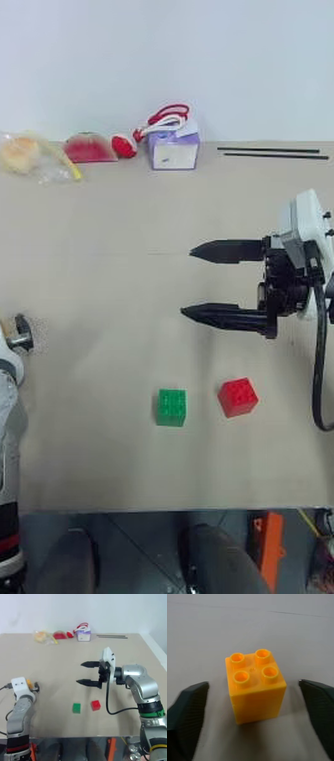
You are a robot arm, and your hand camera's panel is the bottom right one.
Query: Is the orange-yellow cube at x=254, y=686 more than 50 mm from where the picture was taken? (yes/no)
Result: Yes
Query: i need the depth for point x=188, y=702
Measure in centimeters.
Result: Looks like 6.4 cm.
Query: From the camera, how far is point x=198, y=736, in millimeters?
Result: Maybe 73 mm.
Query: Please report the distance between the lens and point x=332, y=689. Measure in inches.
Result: It's roughly 2.9 in from the lens.
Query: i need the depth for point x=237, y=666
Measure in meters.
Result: Point x=237, y=666 sits about 0.087 m away.
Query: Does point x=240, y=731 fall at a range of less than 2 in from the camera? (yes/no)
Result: No
